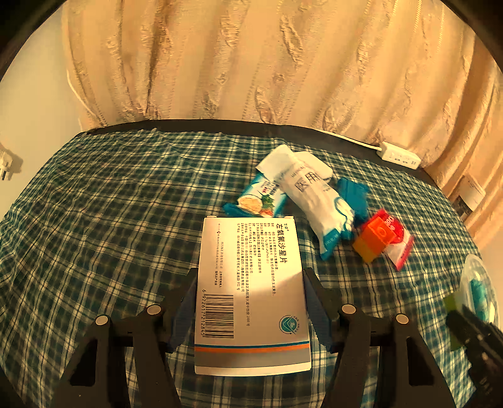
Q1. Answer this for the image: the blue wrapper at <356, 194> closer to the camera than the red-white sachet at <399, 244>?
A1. no

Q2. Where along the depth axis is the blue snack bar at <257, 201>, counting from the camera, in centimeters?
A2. 22

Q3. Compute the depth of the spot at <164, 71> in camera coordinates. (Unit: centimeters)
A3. 30

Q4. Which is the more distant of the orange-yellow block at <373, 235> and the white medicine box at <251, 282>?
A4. orange-yellow block

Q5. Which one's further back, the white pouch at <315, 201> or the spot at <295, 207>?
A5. spot at <295, 207>

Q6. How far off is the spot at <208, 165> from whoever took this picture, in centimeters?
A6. 29

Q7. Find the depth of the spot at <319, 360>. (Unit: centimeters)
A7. 13

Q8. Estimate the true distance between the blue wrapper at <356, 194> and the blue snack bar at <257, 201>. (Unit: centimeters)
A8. 15

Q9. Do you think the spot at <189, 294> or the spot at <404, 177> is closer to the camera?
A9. spot at <189, 294>

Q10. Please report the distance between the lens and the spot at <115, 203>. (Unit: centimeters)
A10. 21

